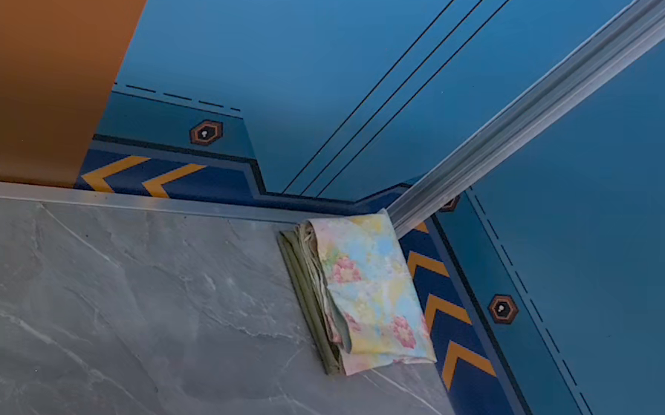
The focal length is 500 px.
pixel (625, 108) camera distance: 30.2 inches
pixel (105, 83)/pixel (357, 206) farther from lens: pixel (357, 206)
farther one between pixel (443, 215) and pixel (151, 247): pixel (443, 215)
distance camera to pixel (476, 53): 27.6 inches
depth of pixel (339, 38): 22.9 inches
